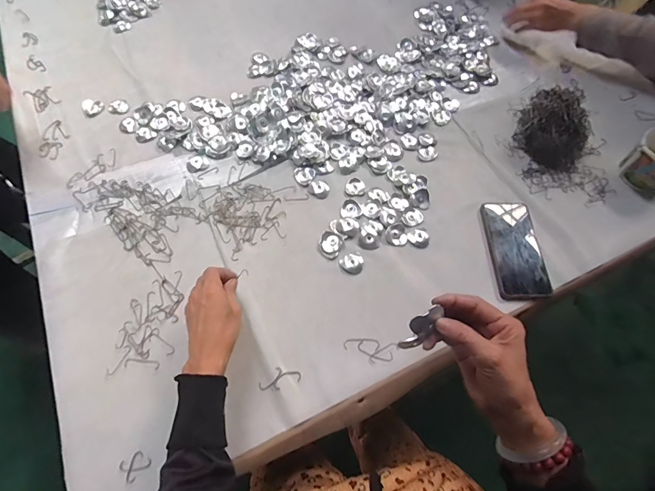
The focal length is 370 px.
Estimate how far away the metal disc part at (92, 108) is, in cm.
70.7
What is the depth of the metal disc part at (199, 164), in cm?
66.3
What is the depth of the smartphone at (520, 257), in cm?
59.9
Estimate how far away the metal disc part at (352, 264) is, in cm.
58.8
